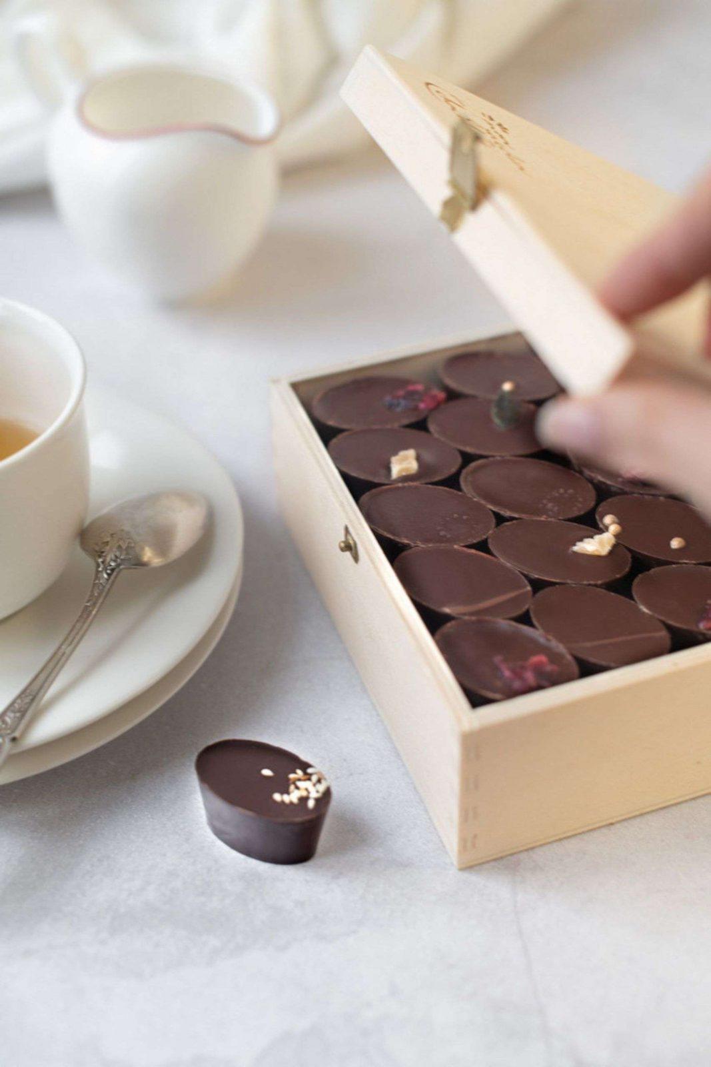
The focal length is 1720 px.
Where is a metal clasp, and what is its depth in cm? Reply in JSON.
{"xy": [462, 176], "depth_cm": 37.3}
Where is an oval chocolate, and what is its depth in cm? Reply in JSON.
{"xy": [556, 552], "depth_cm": 43.1}
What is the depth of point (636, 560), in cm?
43.3
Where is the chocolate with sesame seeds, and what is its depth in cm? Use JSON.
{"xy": [262, 799], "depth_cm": 40.4}
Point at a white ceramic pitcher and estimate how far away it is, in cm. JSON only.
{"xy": [165, 173], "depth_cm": 53.8}
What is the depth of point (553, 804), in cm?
40.3
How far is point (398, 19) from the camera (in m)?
0.67
